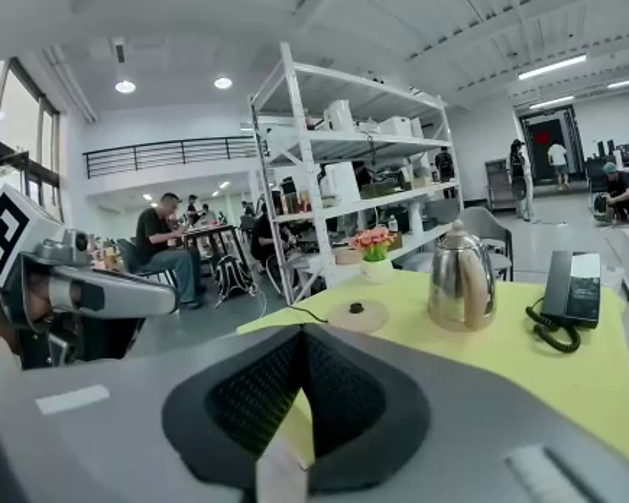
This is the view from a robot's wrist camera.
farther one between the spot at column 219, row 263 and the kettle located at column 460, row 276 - the spot at column 219, row 263
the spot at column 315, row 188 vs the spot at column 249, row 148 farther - the spot at column 249, row 148
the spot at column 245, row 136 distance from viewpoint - 6.40 m
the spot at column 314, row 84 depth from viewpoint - 1.19 m
